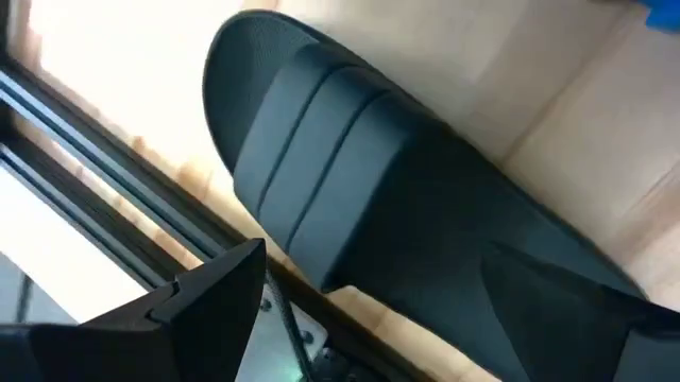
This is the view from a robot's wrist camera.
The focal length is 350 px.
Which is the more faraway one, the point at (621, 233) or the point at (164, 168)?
The point at (164, 168)
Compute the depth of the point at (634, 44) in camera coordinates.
0.118 meters
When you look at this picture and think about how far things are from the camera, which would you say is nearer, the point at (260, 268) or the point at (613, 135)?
The point at (260, 268)
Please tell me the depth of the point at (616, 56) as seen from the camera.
0.121 meters
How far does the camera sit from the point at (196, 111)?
0.208 meters
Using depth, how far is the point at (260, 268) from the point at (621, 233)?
0.139 meters
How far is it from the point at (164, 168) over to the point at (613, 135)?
0.242 meters
